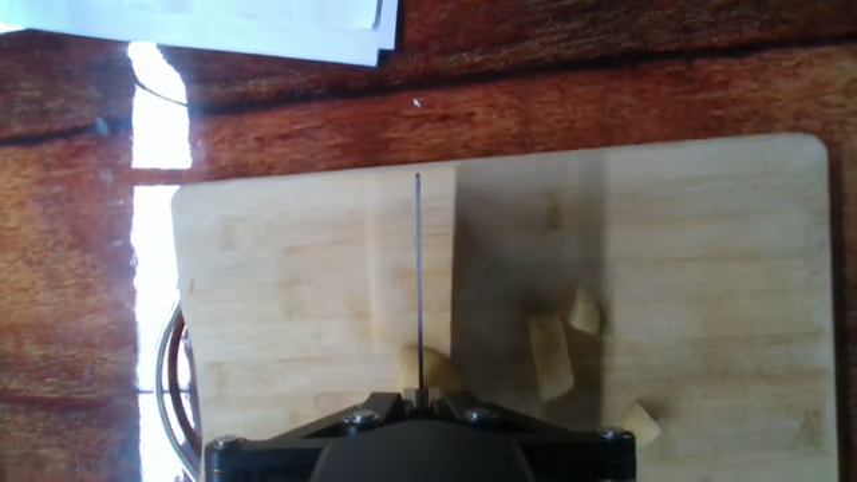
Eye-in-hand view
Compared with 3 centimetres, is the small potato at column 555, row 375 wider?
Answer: nope
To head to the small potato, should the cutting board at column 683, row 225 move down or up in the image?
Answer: down
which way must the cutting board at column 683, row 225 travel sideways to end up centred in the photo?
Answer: left
